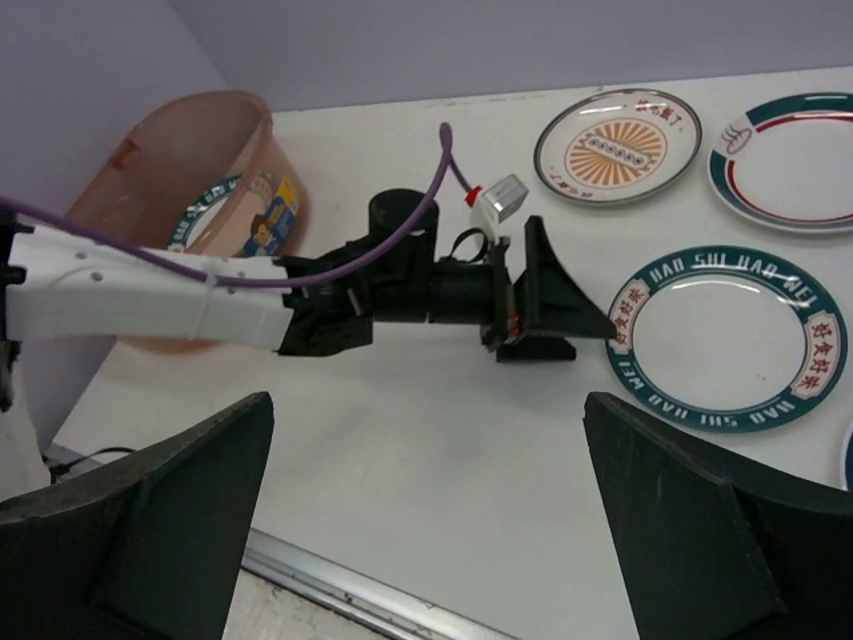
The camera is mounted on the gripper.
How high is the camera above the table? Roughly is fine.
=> It's 50 centimeters up.
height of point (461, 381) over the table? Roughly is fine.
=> It's 0 centimeters up.
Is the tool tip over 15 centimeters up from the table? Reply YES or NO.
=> YES
